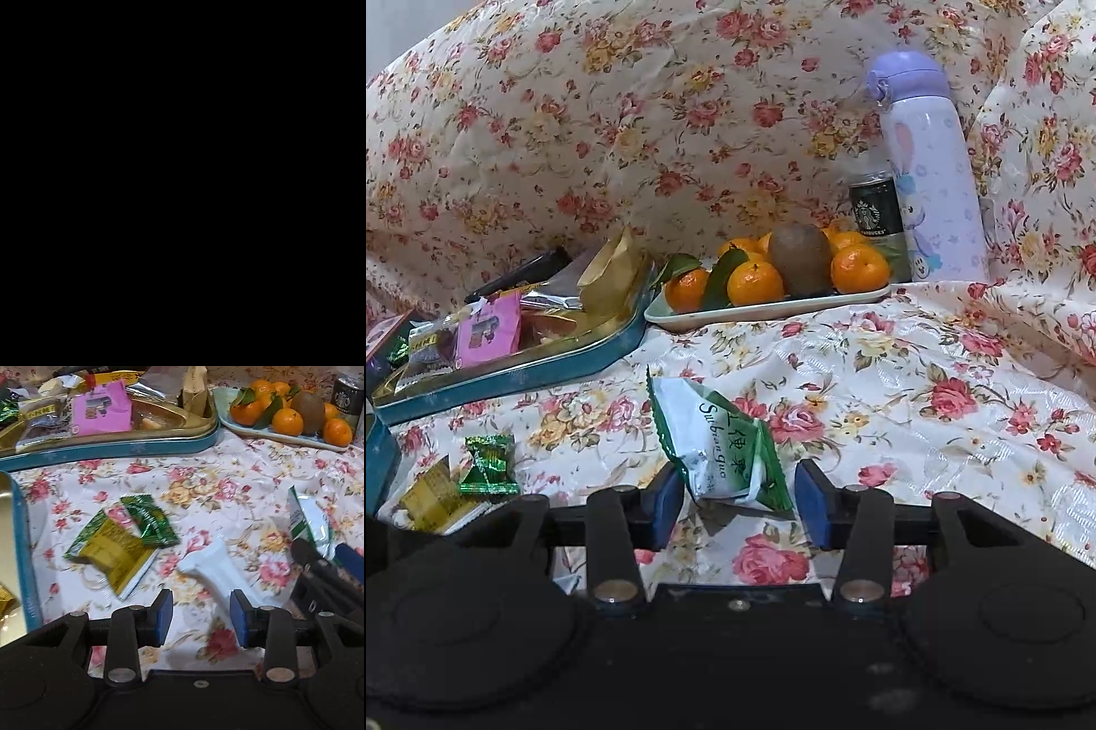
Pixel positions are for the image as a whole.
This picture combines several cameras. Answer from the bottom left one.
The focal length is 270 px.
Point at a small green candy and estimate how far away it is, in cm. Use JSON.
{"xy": [149, 521], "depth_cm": 21.1}
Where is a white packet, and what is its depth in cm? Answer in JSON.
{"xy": [221, 572], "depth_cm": 19.2}
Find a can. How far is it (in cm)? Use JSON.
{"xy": [348, 394], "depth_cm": 32.1}
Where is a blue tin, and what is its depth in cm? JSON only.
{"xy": [23, 543], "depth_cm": 18.5}
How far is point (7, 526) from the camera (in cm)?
21.3
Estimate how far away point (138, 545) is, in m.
0.202
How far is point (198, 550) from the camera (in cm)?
22.2
